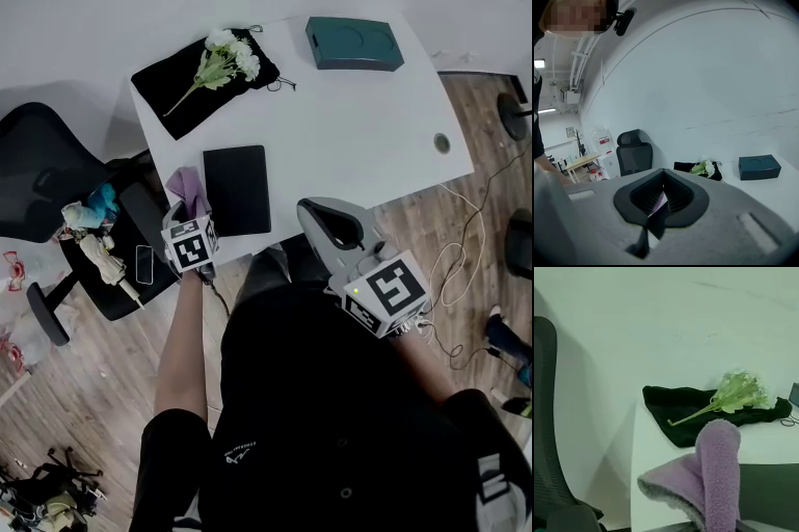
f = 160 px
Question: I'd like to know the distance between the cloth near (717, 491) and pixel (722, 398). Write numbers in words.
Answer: thirty centimetres

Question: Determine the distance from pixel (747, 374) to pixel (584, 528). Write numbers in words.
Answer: forty-four centimetres

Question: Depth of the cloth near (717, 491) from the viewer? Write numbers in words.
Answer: eight centimetres

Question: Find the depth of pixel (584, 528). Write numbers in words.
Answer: seventeen centimetres

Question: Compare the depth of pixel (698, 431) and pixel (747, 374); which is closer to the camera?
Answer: pixel (698, 431)

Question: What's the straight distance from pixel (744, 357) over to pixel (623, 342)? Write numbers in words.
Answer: thirty-four centimetres

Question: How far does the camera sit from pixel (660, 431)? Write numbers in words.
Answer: thirty-one centimetres

